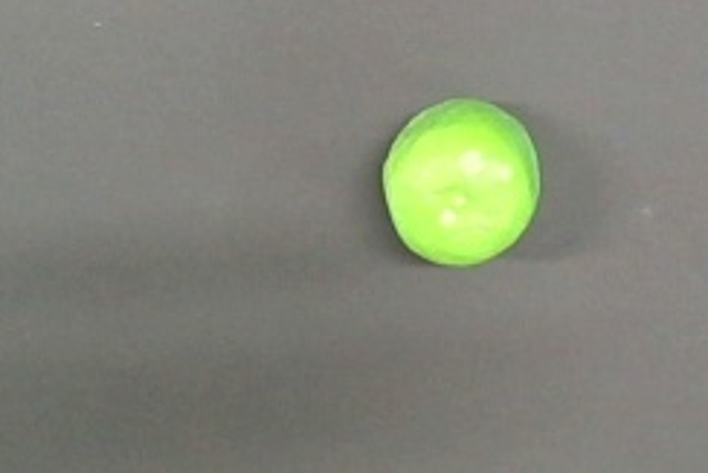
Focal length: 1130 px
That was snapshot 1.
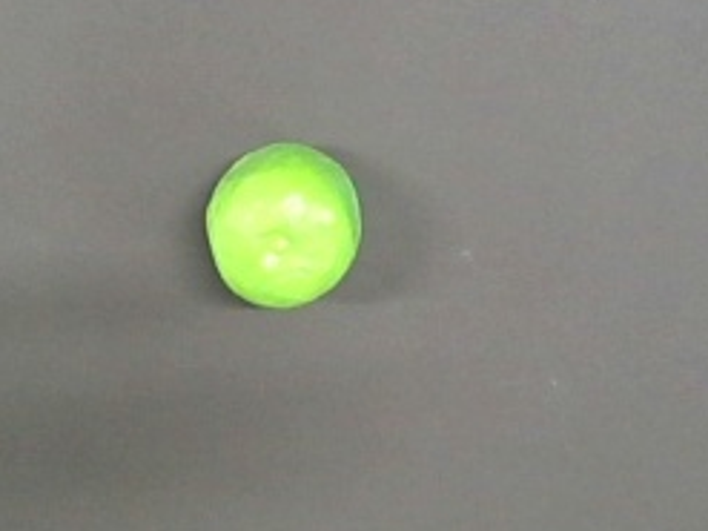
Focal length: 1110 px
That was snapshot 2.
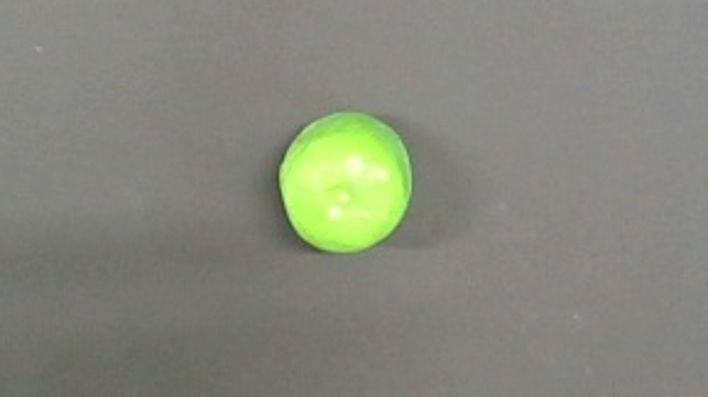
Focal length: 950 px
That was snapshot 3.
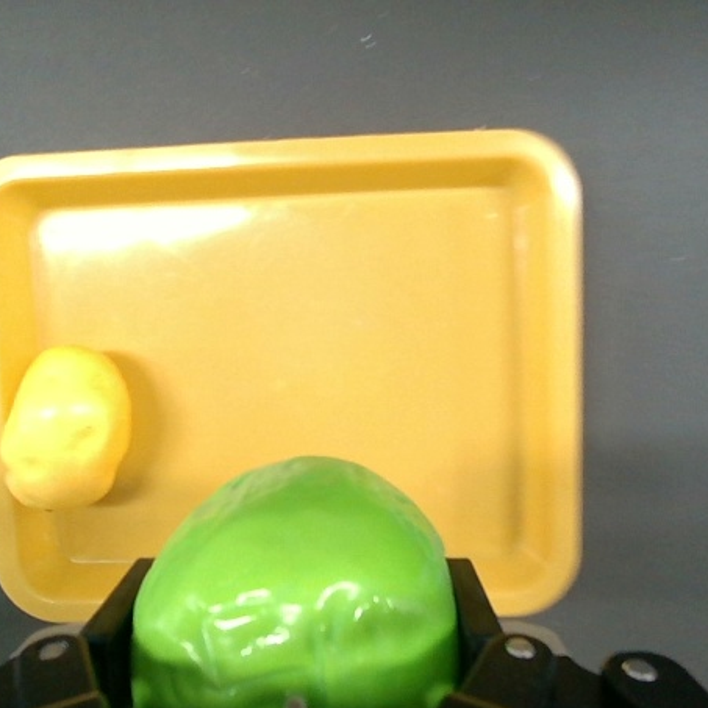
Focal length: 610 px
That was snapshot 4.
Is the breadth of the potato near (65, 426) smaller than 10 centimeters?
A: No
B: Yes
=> B
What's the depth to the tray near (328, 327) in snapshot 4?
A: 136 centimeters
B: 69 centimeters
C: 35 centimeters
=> C
